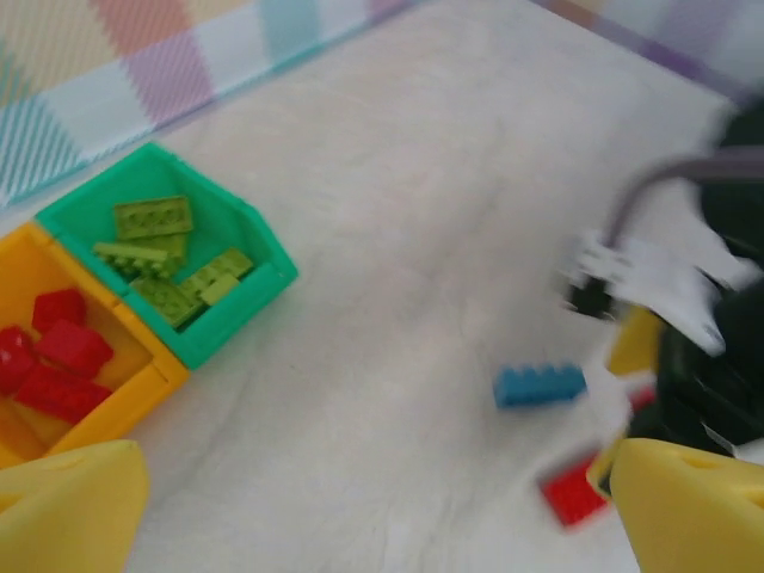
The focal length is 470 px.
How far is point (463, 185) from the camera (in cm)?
50.4
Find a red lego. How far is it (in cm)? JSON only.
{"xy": [62, 305], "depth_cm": 39.5}
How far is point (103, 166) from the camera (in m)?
0.539
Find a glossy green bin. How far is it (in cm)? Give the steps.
Location: (80, 220)
Opposite edges: (102, 172), (251, 317)
Apparent size = √((251 − 102)² + (317 − 172)²) = 208 px
Actual size ≈ 18.4 cm
Distance from the camera = focal length × actual size / apparent size = 470 × 18.4 / 208 = 41.6 cm
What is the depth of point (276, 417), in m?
0.372
